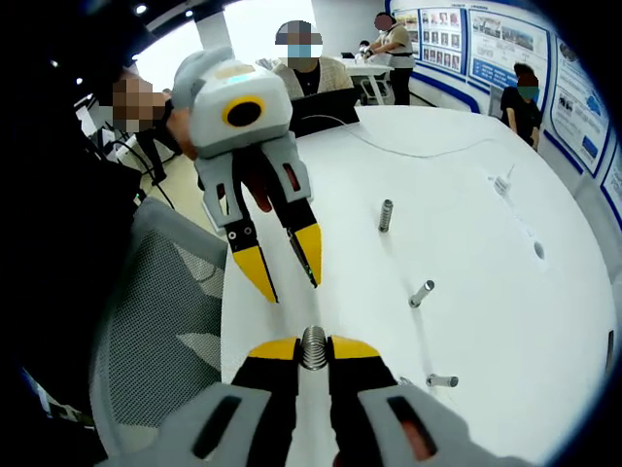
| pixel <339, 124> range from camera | 0.536 meters |
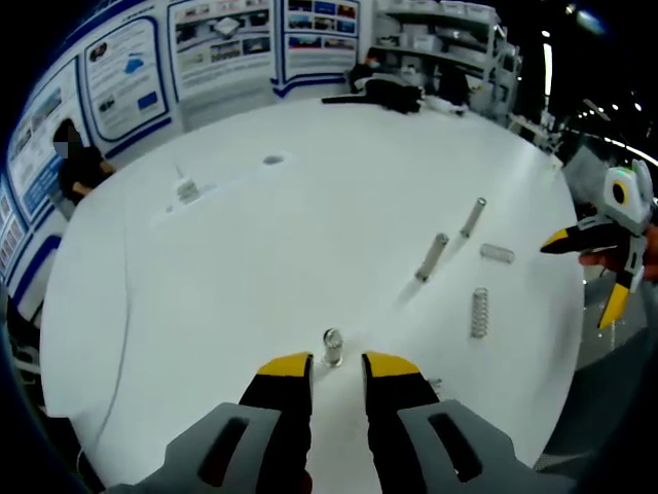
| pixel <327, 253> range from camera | 0.231 meters |
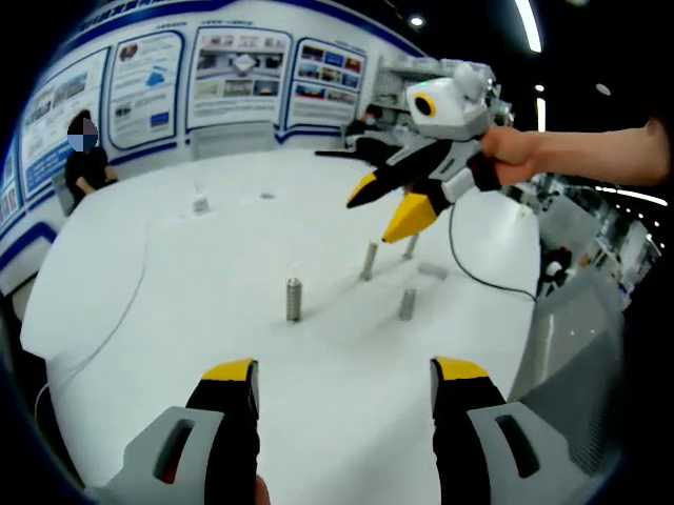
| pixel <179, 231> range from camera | 0.339 meters |
